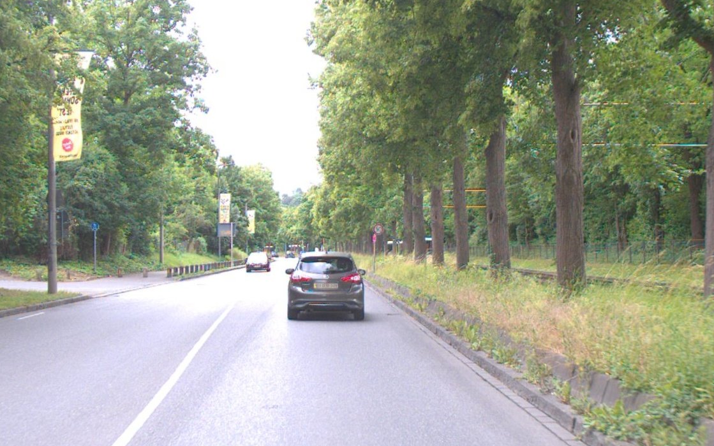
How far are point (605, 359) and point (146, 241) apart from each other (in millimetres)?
69545

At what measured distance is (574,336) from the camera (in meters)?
10.8

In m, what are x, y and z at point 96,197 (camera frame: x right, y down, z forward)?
(-14.60, -1.35, 57.68)

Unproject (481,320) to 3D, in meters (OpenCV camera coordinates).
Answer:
(2.09, 1.57, 17.30)

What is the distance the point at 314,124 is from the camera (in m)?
38.0

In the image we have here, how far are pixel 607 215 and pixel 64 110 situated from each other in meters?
45.0

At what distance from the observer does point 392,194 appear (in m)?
71.5

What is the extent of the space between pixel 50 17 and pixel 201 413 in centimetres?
2252

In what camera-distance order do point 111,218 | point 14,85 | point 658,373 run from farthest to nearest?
point 111,218 → point 14,85 → point 658,373

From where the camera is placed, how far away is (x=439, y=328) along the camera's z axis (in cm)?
1975

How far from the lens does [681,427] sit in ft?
22.2

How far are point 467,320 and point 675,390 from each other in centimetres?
973

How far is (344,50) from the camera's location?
24.3 meters

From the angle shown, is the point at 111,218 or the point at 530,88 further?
the point at 111,218

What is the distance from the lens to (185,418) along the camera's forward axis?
377 inches

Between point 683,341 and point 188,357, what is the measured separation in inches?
324

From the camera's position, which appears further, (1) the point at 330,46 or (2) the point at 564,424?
(1) the point at 330,46

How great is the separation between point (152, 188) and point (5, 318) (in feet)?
118

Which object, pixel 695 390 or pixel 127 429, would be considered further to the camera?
pixel 127 429

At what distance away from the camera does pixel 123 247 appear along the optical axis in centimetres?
7091

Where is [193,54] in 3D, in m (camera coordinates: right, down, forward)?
(-9.62, -9.47, 60.78)

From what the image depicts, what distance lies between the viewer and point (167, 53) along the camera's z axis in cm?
6228

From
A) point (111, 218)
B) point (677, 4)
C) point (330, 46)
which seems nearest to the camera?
point (677, 4)
